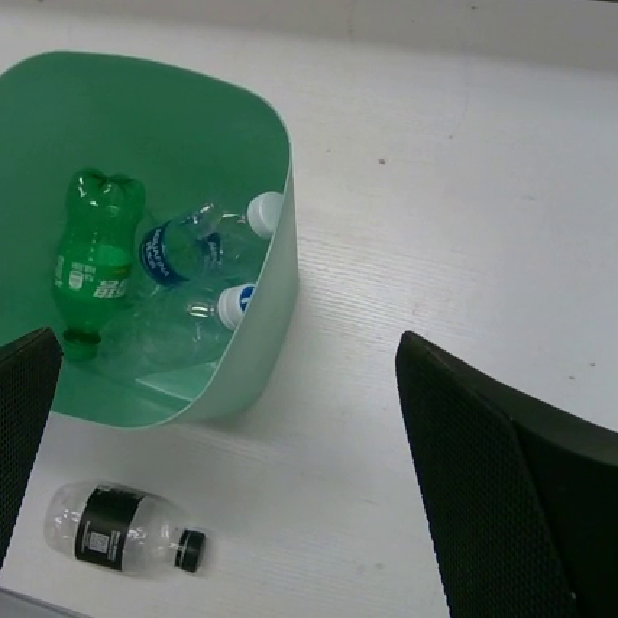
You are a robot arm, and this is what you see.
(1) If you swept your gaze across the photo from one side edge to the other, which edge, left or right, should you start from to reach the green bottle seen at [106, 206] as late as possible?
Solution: right
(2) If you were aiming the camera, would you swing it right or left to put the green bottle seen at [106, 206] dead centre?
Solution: left
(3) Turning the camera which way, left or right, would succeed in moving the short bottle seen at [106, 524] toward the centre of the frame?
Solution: left
